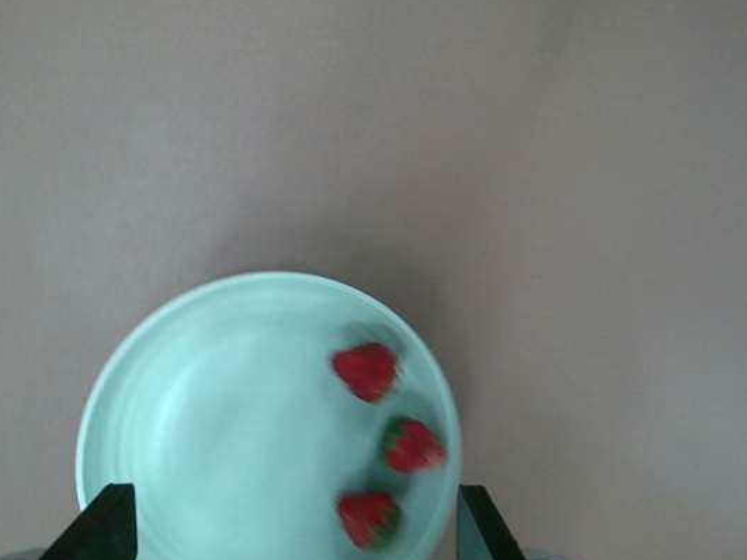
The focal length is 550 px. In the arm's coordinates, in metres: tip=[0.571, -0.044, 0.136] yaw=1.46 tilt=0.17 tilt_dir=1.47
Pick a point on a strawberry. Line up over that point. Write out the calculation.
Strawberry: pixel (367, 368)
Where the gripper would land: (273, 384)
Gap right in the image: about 0.047 m
Gap up in the image: about 0.011 m
Image right, in the arm's axes = (cos(yaw), sin(yaw)) = (cos(1.46), sin(1.46)) = (0.111, 0.994)
Image up, in the arm's axes = (-sin(yaw), cos(yaw)) = (-0.994, 0.111)
Move = gap right * image right + gap up * image up = 0.047 * (0.111, 0.994) + 0.011 * (-0.994, 0.111) = (-0.006, 0.048) m
Goal = tip + move = (0.571, -0.044) + (-0.006, 0.048) = (0.565, 0.004) m
Length of the move = sqrt((-0.006)^2 + 0.048^2) = 0.048 m
Already lined up (within 0.02 m)? 0.048 >= 0.02, so no
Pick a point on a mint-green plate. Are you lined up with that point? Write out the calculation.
Mint-green plate: pixel (221, 410)
Where the gripper would land: (273, 384)
Gap right in the image: about -0.029 m
Gap up in the image: about -0.012 m
Image right, in the arm's axes = (cos(yaw), sin(yaw)) = (cos(1.46), sin(1.46)) = (0.111, 0.994)
Image up, in the arm's axes = (-sin(yaw), cos(yaw)) = (-0.994, 0.111)
Move = gap right * image right + gap up * image up = -0.029 * (0.111, 0.994) + (-0.012) * (-0.994, 0.111) = (0.009, -0.030) m
Goal = tip + move = (0.571, -0.044) + (0.009, -0.030) = (0.580, -0.074) m
Length of the move = sqrt(0.009^2 + (-0.030)^2) = 0.031 m
Lined up (within 0.02 m)? 0.031 >= 0.02, so no
